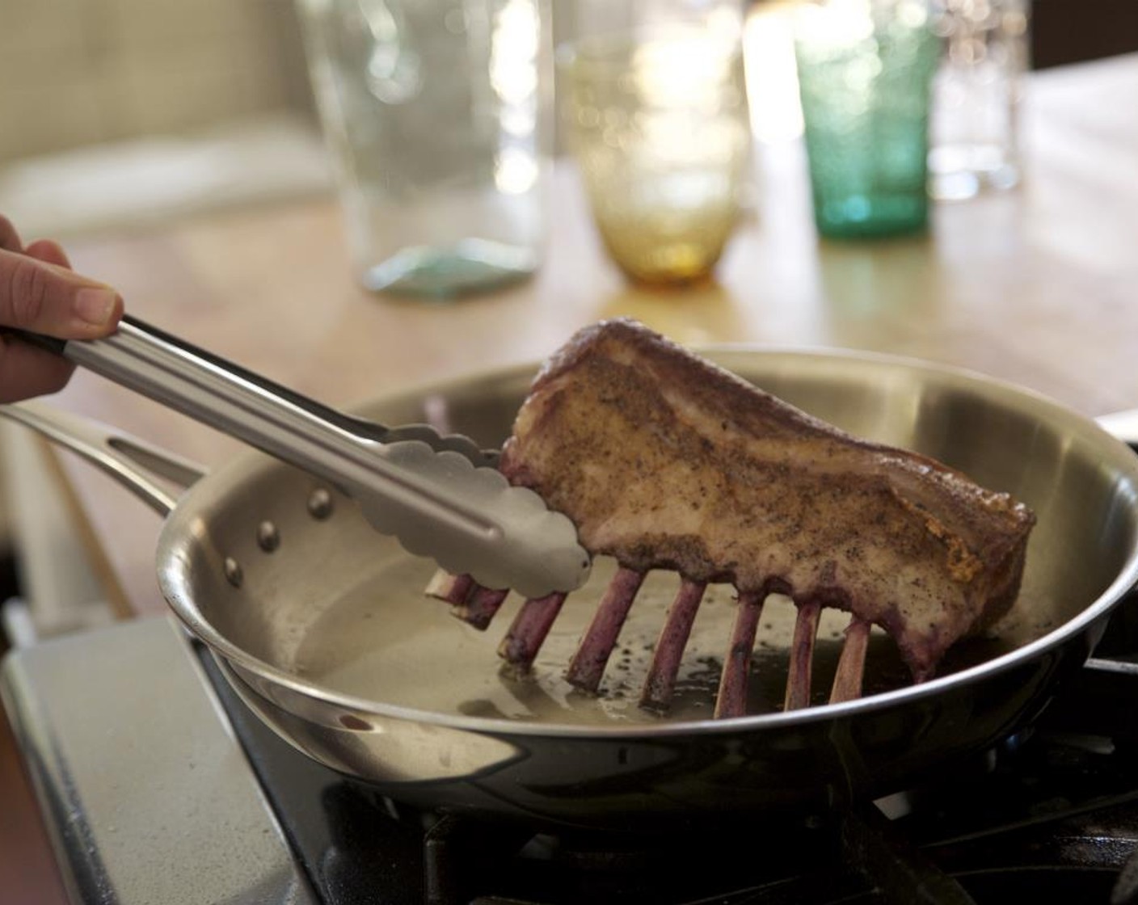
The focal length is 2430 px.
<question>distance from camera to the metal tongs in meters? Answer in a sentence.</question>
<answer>Measured from the camera, the metal tongs is 0.745 metres away.</answer>
